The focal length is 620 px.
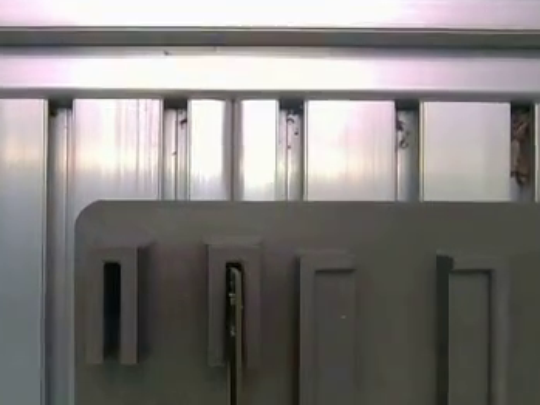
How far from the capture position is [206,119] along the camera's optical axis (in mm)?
212

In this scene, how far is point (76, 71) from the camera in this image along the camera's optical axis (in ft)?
0.683

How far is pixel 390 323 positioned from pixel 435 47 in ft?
0.316

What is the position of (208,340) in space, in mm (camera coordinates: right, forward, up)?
(-20, 196, -45)

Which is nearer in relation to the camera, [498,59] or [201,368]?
[201,368]

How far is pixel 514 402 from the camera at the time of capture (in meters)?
0.208

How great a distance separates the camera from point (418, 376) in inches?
8.07

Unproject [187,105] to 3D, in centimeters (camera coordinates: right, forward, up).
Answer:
(-2.9, 21.2, 3.3)

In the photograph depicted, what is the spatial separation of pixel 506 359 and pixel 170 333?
0.349 feet

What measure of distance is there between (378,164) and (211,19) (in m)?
0.076

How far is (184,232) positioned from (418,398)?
94 millimetres

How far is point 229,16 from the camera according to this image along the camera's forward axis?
0.699ft

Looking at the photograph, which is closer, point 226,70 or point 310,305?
point 310,305

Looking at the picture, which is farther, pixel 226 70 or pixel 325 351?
pixel 226 70

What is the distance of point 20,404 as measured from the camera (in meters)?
0.200

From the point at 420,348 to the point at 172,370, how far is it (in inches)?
3.21

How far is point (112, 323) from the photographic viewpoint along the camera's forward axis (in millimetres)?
178

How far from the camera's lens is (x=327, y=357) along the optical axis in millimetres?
193

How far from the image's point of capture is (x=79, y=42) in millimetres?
210

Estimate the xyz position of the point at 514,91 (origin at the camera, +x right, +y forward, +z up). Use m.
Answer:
(0.083, 0.222, 0.038)
